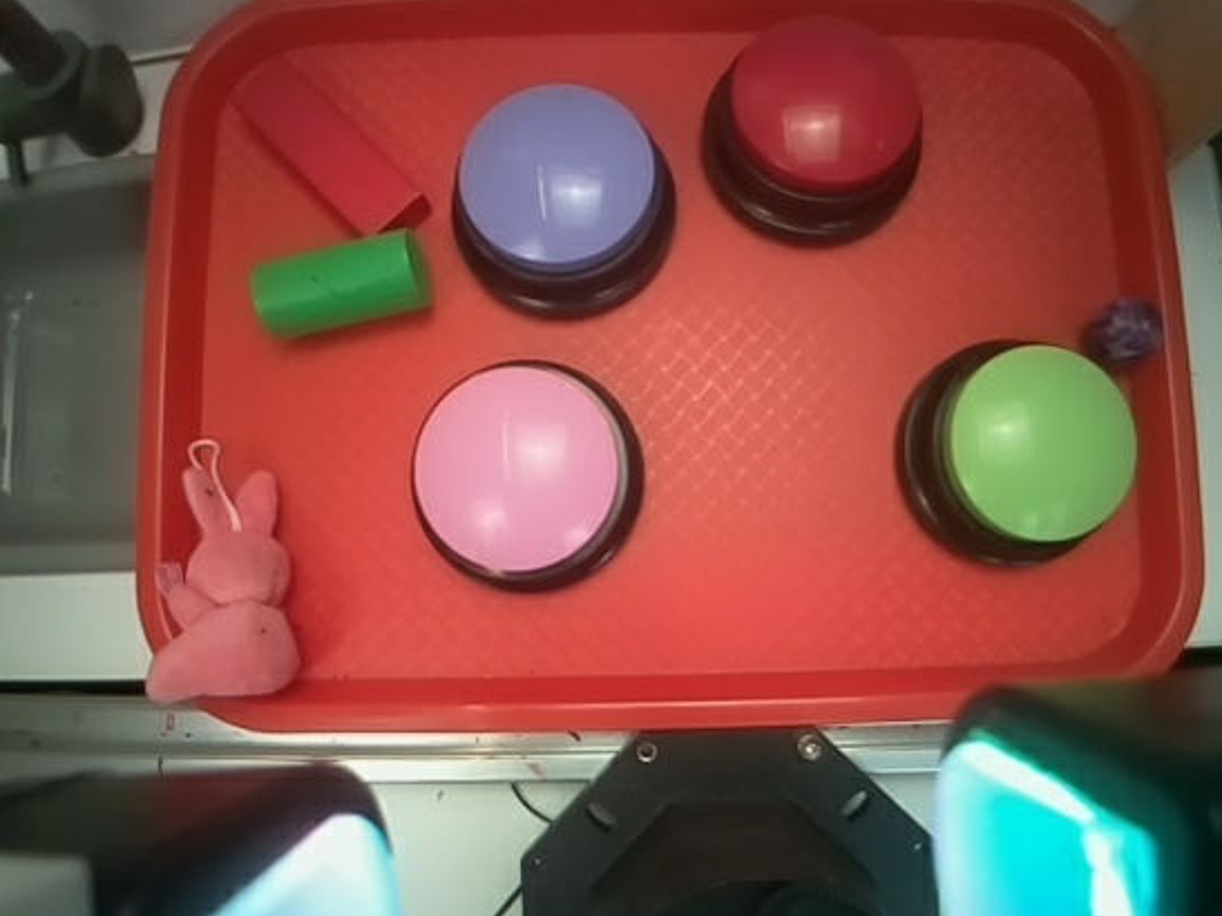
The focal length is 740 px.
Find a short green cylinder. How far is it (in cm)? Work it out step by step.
Position in the image: (340, 287)
Endpoints: (253, 308), (425, 266)
Apparent span = √((425 - 253)² + (308 - 266)²) = 177 px
Physical span ≈ 6.3 cm
Depth = focal length · physical span / apparent span = 740 · 6.3 / 177 = 26.3 cm
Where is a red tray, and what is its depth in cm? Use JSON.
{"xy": [731, 644], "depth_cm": 28.0}
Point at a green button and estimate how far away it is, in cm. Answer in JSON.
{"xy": [1028, 447], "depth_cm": 24.9}
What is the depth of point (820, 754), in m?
0.260
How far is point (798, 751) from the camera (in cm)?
26.1
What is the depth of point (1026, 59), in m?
0.294
